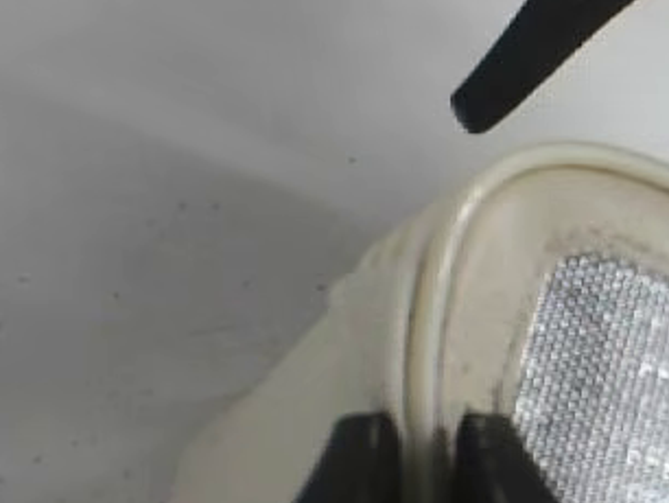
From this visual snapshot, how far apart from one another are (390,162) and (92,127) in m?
0.07

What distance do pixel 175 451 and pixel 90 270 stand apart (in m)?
0.04

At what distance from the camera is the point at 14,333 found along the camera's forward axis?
239 mm

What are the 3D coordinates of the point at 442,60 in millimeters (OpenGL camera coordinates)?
(30, 53, -295)

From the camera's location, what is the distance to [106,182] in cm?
25.5

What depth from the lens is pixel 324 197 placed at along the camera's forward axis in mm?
271

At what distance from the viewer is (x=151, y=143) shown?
0.859ft

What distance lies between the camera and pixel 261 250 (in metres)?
0.26

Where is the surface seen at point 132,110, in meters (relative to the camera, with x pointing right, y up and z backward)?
(-0.049, 0.034, -0.263)

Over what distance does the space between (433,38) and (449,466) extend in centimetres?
19.9

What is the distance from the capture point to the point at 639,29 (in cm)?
32.2

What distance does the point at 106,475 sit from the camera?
0.772 ft

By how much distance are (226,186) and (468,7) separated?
0.305 ft

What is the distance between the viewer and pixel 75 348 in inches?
9.51

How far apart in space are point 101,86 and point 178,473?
0.308 feet

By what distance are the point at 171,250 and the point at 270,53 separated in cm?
6.1

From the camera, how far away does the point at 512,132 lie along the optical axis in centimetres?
29.7

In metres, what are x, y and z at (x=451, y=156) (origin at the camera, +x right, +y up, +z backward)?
(0.031, 0.026, -0.286)
